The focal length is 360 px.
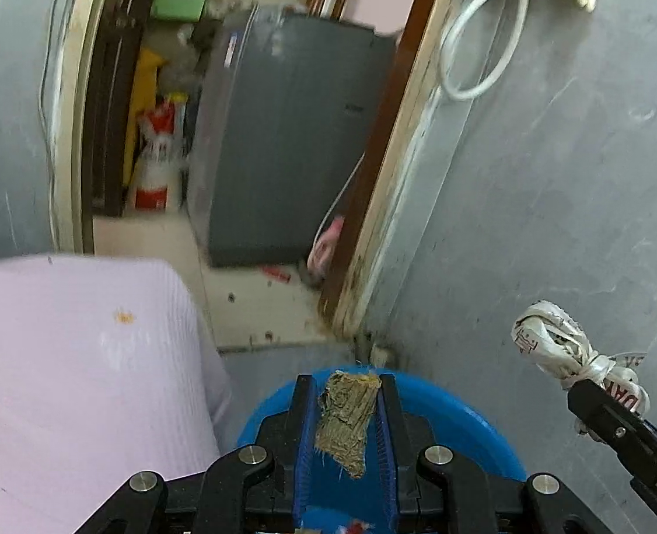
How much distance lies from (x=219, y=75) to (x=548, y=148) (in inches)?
37.13

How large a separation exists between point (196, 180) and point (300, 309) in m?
0.626

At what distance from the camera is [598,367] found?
12.9 cm

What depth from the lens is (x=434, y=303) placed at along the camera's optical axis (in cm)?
85.4

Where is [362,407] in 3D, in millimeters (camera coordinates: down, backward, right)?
(42, -101, 10)

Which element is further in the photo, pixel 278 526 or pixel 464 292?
pixel 464 292

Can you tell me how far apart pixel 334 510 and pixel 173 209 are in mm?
1388

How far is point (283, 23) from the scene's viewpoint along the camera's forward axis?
2.665 ft

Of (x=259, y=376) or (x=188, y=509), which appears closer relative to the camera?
(x=188, y=509)

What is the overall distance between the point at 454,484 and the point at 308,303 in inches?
42.57

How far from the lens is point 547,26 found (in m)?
0.512

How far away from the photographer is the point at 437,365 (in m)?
0.827

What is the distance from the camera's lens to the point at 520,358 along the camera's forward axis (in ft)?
2.016

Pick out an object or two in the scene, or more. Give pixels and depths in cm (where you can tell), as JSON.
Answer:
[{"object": "blue bin", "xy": [462, 420], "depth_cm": 32.3}, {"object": "frayed brown scrap", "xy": [347, 420], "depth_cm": 10.0}, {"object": "pink table cover", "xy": [18, 398]}]

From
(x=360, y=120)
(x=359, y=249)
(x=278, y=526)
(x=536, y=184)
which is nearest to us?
(x=278, y=526)

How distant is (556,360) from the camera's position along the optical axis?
139 millimetres

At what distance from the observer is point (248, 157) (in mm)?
999

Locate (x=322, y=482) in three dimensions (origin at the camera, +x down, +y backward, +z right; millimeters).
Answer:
(282, -409, -10)
